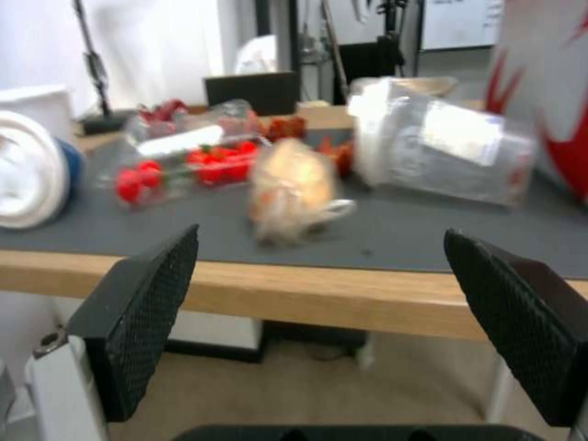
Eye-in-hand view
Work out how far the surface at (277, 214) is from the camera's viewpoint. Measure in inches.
Its depth is about 9.4 in.
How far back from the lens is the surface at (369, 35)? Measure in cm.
The camera is 253.3 cm from the surface at (369, 35).
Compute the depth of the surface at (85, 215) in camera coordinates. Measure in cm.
Maybe 33.7 cm.
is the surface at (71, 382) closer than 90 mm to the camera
yes
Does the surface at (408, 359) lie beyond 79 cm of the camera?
yes
